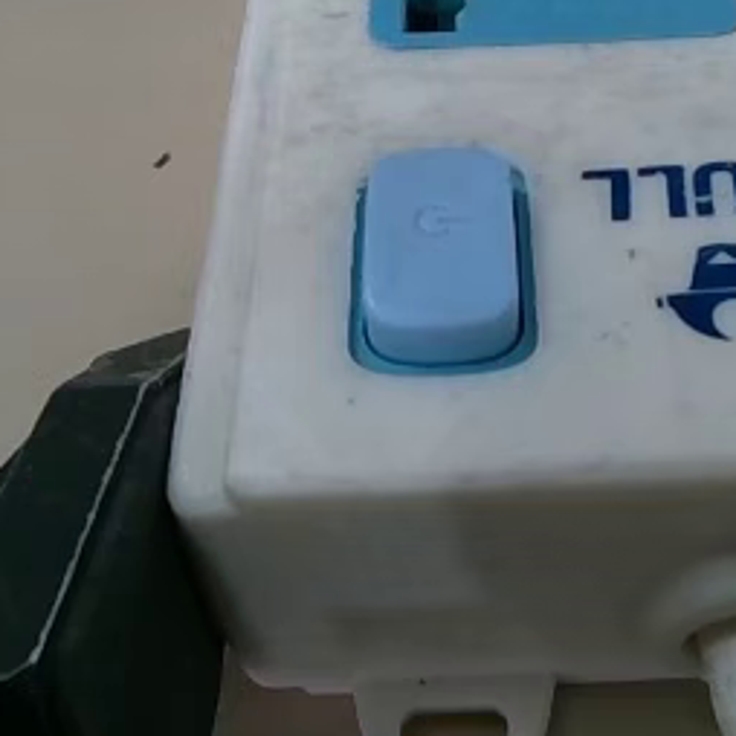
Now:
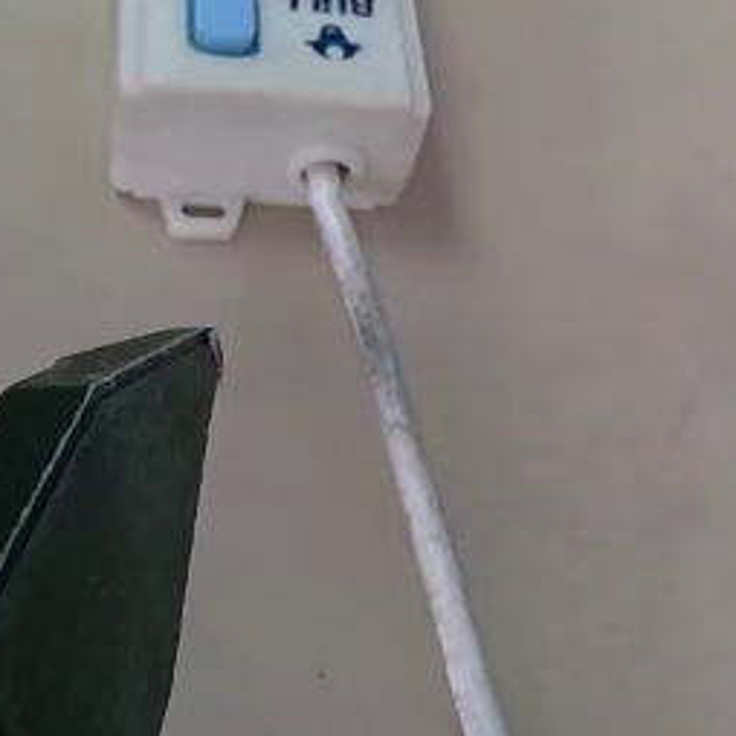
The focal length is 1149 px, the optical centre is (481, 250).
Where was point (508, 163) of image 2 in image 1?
out of view
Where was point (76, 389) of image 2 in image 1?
on the gripper
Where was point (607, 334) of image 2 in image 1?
out of view
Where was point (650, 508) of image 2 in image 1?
out of view
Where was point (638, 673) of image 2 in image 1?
out of view
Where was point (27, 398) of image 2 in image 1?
on the gripper
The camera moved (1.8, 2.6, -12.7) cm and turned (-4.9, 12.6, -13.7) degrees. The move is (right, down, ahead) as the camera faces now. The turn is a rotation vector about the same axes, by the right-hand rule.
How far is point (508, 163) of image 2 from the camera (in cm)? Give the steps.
Match in image 1: out of view, so can't triangulate
Depth by eye ≈ 27.3 cm
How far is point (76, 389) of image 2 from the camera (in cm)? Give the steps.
Match in image 1: it moves with the camera, so can't triangulate
Depth by eye ≈ 7.6 cm
